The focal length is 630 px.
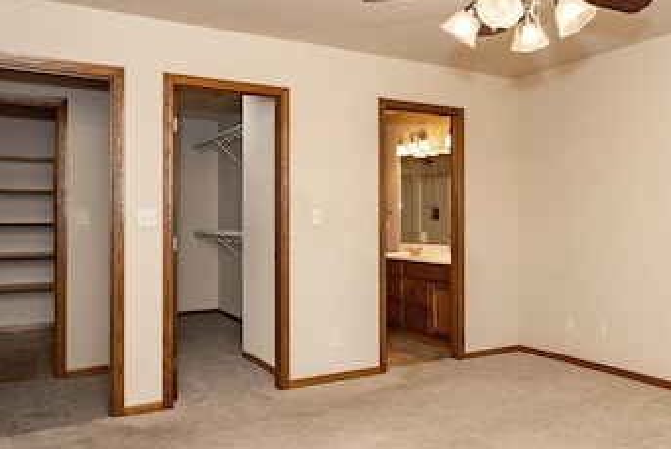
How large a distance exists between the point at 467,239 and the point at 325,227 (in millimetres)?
1333

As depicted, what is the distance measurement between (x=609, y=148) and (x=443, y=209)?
208 cm

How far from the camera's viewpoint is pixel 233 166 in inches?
317

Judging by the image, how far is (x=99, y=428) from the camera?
3.80 meters

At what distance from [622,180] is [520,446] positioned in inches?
90.7

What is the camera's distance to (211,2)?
3779mm

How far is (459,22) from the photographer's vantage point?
2403mm

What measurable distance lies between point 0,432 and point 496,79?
4387 mm

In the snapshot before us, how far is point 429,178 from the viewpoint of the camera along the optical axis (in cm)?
671

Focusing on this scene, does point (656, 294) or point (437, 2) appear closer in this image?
point (437, 2)

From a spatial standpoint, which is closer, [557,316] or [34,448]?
[34,448]

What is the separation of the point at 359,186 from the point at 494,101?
1.57 m

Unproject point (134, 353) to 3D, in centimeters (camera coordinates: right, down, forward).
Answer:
(-122, 79, 410)

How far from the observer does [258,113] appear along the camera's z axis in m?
5.19

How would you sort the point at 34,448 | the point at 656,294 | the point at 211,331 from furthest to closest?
the point at 211,331 → the point at 656,294 → the point at 34,448

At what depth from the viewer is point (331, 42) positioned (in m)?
4.54

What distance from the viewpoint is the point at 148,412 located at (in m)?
4.08

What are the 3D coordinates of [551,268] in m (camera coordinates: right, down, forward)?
(1.84, 0.38, 5.20)

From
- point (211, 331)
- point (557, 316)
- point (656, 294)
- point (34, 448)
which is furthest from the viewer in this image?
point (211, 331)

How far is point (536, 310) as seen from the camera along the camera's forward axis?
5.39 m

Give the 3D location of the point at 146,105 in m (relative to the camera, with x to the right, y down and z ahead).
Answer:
(-1.16, -0.75, 4.11)

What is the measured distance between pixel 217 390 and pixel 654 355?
3.09 meters
